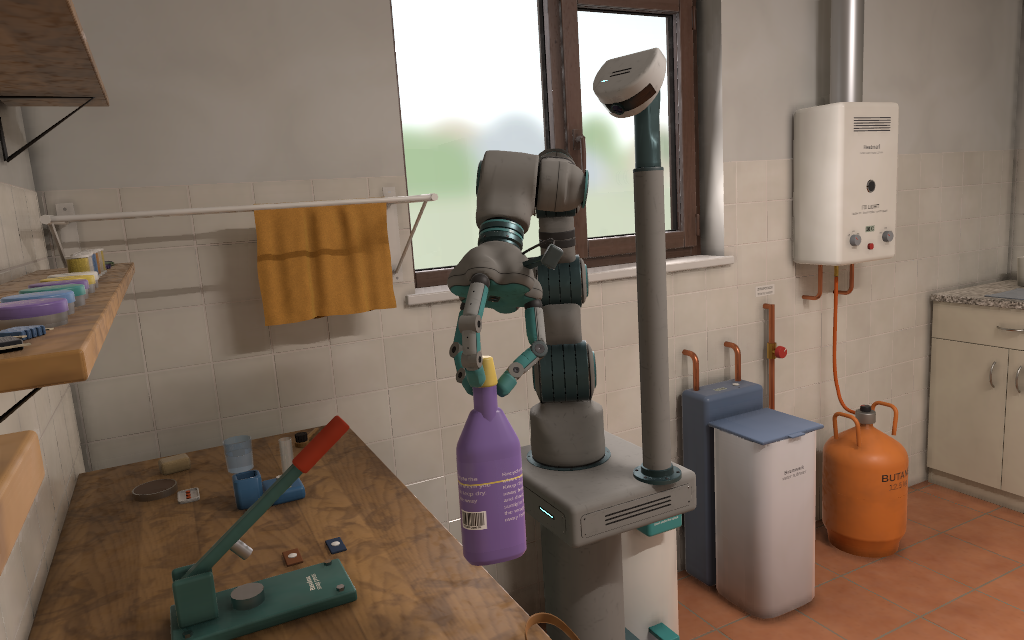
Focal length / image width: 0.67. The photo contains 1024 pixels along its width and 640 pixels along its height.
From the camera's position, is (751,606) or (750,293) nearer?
(751,606)

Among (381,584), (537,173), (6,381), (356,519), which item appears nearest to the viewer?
(6,381)

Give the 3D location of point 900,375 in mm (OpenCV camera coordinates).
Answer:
(1741, 249, 3114)

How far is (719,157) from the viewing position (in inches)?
98.94

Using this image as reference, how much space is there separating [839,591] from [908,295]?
1369mm

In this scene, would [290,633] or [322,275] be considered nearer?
[290,633]

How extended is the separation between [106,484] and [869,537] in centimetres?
253.6

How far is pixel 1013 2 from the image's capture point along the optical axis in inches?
124.35

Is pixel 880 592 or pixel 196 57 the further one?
pixel 880 592

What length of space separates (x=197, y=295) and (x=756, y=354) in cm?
198.6

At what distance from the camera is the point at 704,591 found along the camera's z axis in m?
2.507

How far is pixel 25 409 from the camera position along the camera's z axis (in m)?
1.157

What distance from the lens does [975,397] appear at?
9.902ft

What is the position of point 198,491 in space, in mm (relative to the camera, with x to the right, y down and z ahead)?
(-638, 349, 1414)

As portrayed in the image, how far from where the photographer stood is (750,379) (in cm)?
269.3

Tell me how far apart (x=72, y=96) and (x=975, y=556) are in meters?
3.179

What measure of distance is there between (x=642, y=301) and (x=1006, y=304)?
2410 millimetres

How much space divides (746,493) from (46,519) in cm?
192.2

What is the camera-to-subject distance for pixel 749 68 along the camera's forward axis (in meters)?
2.503

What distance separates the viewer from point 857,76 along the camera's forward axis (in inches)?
99.37

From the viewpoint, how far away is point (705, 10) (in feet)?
8.135

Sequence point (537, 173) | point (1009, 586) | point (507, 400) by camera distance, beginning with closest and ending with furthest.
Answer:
point (537, 173) < point (507, 400) < point (1009, 586)

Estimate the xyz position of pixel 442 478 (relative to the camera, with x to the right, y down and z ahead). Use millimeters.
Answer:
(-215, 489, 2146)
